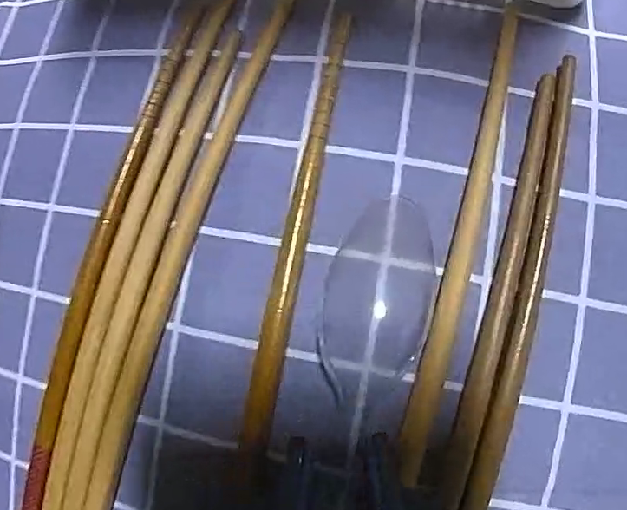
**Question:** Give the depth of pixel [304, 468] relative to the camera.
(A) 102 mm
(B) 56 mm
**Answer:** A

**Question:** Give the depth of pixel [10, 104] relative to the camera.
(A) 94 mm
(B) 517 mm
(C) 166 mm
(D) 293 mm
**Answer:** C

**Question:** Give the depth of pixel [288, 42] relative to the camera.
(A) 301 mm
(B) 104 mm
(C) 211 mm
(D) 148 mm
**Answer:** D

**Question:** Give the depth of pixel [273, 238] relative to the camera.
(A) 78 mm
(B) 138 mm
(C) 44 mm
**Answer:** B

**Question:** Give the depth of pixel [513, 250] relative to the camera.
(A) 126 mm
(B) 264 mm
**Answer:** A

**Question:** Give the depth of pixel [107, 445] relative to the camera.
(A) 230 mm
(B) 395 mm
(C) 135 mm
**Answer:** C

**Question:** distance camera pixel [605, 169]
(A) 126 mm
(B) 58 mm
**Answer:** A

**Question:** Give the 3D distance separating pixel [605, 169] and pixel [107, 445].
(A) 101 mm
(B) 155 mm
**Answer:** B

